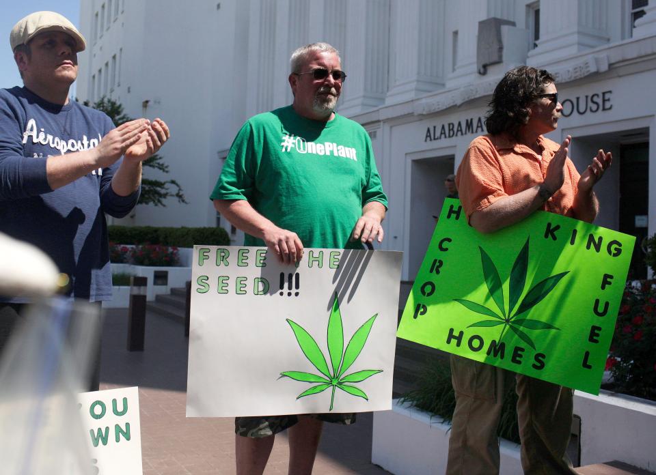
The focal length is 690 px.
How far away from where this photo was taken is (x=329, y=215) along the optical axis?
9.07 feet

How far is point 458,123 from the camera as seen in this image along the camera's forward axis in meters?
14.0

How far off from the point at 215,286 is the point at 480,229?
3.57 feet

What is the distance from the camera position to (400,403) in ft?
15.9

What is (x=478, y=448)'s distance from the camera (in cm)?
266

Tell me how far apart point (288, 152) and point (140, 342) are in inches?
311

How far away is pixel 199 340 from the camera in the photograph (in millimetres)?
2529

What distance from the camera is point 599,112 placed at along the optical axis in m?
11.0

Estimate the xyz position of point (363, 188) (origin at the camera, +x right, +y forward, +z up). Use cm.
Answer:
(16, 306, 22)

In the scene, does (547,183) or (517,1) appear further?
(517,1)

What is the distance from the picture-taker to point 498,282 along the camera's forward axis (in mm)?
2811

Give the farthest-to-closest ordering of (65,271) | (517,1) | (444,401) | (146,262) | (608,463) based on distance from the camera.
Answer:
(146,262) → (517,1) → (444,401) → (608,463) → (65,271)

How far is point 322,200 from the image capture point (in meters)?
2.75

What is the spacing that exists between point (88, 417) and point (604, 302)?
2.06 m

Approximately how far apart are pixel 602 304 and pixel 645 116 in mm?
8620

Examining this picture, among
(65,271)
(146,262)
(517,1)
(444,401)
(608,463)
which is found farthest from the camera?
(146,262)

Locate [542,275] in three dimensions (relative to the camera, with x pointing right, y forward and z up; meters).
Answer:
(0.88, 2.81, -0.16)

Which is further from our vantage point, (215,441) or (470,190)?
(215,441)

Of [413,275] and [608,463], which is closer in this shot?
[608,463]

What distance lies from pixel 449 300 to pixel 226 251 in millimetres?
952

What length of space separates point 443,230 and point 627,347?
215 cm

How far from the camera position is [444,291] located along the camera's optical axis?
9.42ft

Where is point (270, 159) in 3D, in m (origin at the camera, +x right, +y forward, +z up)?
(-0.23, 2.76, 0.31)
